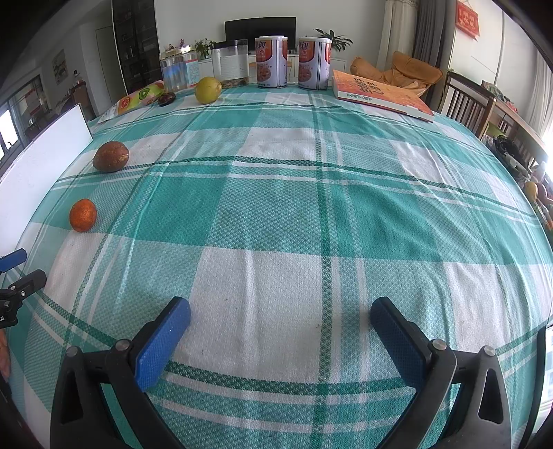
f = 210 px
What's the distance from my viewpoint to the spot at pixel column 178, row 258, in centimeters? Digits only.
12.7
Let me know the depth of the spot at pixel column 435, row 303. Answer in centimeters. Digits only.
10.6
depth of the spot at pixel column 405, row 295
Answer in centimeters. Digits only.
11.2
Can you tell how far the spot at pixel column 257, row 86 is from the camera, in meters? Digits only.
0.372
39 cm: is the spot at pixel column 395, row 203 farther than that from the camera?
No
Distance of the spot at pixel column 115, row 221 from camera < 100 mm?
No
